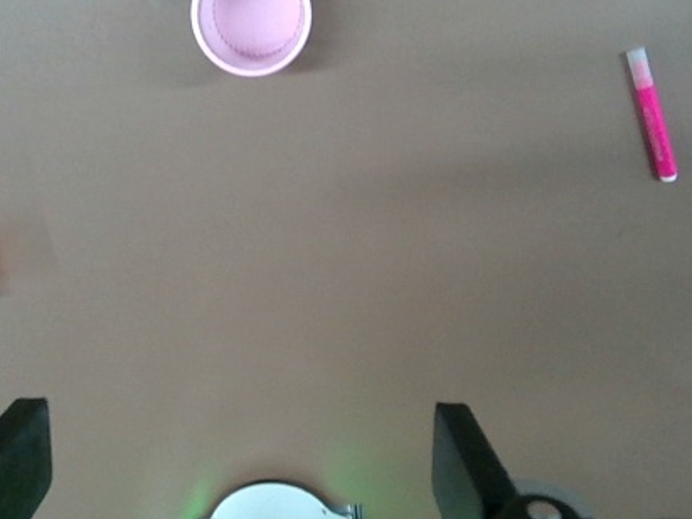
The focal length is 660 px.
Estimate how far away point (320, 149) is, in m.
0.61
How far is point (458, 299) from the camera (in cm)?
65.6
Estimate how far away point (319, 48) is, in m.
0.58
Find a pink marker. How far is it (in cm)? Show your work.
Pixel: (650, 112)
Edge pixels: (635, 48), (669, 181)
Apparent size = sqrt((669 - 635)^2 + (181 - 48)^2) = 137 px
Physical size: about 12.9 cm
Distance from the camera = focal length * physical size / apparent size = 660 * 12.9 / 137 = 62.1 cm
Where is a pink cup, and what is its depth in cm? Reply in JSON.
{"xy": [253, 16], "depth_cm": 57.2}
